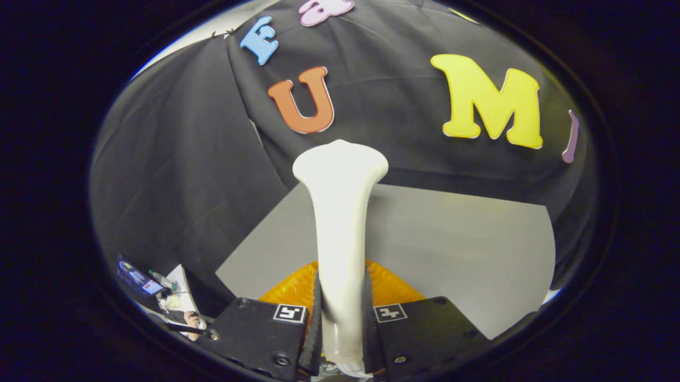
[INFO] distance the surface at (x=244, y=179) to the surface at (x=392, y=192): 70.1 centimeters
[INFO] distance the surface at (x=210, y=147) to the surface at (x=341, y=93): 58.7 centimeters
[INFO] distance the surface at (x=424, y=225) to the surface at (x=420, y=136): 37.3 centimeters
[INFO] the surface at (x=420, y=136) depth value: 46.9 centimeters
[INFO] the surface at (x=244, y=179) camera depth: 72.1 centimeters
[INFO] measured depth of the surface at (x=341, y=93): 46.5 centimeters
[INFO] camera-nearest of the surface at (x=392, y=192) and the surface at (x=424, y=225): the surface at (x=424, y=225)
